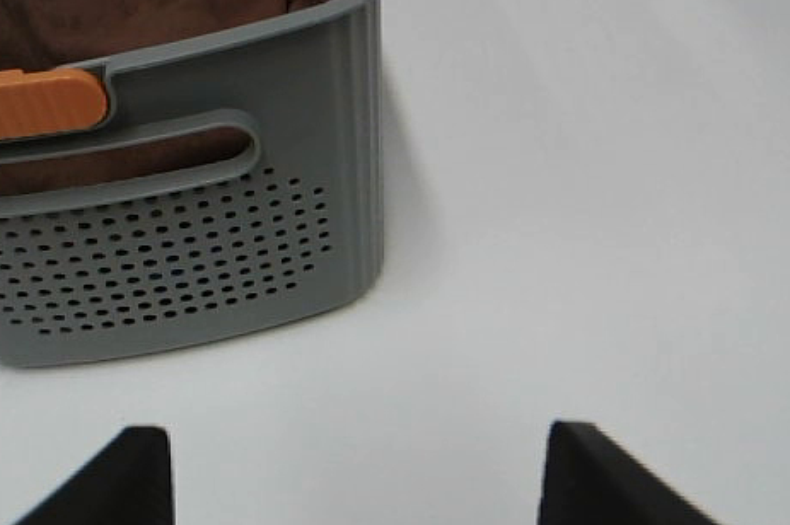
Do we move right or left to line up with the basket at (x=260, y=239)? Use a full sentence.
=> The basket at (x=260, y=239) lies to the gripper's left.
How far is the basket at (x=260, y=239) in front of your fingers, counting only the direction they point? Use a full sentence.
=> In the gripper's forward direction, the gap from the tips to the basket at (x=260, y=239) measures 27.6 cm.
